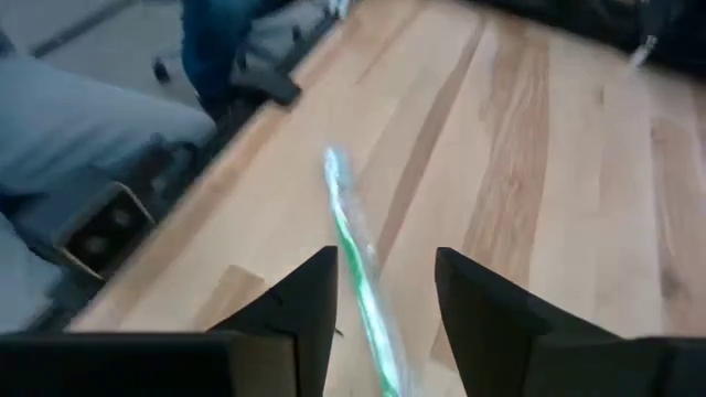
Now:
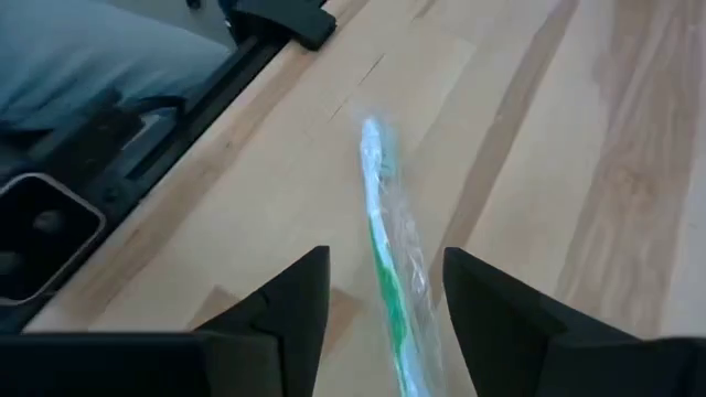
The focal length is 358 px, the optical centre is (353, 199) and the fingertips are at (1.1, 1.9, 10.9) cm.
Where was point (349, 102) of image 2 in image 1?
[313, 139]
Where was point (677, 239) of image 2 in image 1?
[539, 215]
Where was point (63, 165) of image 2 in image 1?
[134, 183]
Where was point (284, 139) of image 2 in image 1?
[269, 166]
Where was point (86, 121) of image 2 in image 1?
[147, 155]
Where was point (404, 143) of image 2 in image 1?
[353, 164]
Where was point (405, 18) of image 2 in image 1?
[347, 84]
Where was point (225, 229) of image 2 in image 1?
[233, 228]
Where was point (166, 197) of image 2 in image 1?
[188, 210]
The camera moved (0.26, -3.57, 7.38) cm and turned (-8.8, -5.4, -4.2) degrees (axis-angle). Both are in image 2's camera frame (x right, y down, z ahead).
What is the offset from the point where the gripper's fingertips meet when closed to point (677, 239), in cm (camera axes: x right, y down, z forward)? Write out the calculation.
Match in image 1: (539, 215)
Lens distortion: small
With the camera's turn undone = (539, 215) rotated by (8.8, 5.4, 4.2) degrees = (585, 175)
Parallax in x = 585 - 677 = -92 px
Pixels from centre = 585 - 353 = 232 px
Depth = (focal length * move right - pixels from centre * move ahead) / parallax = (358 * 0.26 - 232 * 7.38) / (-92) = (93.08 - 1712.16) / (-92) = -1619.08 / (-92) = 17.6 cm
Right of the camera ≈ 16.2 cm
Down from the camera ≈ 2.0 cm
Offset = (right, down, depth) - fingertips = (16.2, 2.0, 17.6) - (1.1, 1.9, 10.9) = (15.1, 0.1, 6.7) cm
Would closing now pinch that exact spot? no
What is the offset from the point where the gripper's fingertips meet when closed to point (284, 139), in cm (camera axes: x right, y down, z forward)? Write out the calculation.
Match in image 1: (269, 166)
Lens distortion: small
With the camera's turn undone = (269, 166) rotated by (8.8, 5.4, 4.2) degrees = (307, 105)
Parallax in y = 105 - 139 = -34 px
Pixels from centre = 105 - 199 = -94 px
Depth = (focal length * move down - pixels from centre * move ahead) / parallax = (358 * (-3.57) - (-94) * 7.38) / (-34) = (-1278.06 - (-693.72)) / (-34) = -584.34 / (-34) = 17.2 cm
Right of the camera = (x - centre x) * depth / focal length = (284 - 353) * 17.2 / 358 = -3.3 cm
Down from the camera = (y - centre y) * depth / focal length = (139 - 199) * 17.2 / 358 = -2.9 cm
Offset = (right, down, depth) - fingertips = (-3.3, -2.9, 17.2) - (1.1, 1.9, 10.9) = (-4.4, -4.8, 6.3) cm
Would closing now pinch that exact spot? no
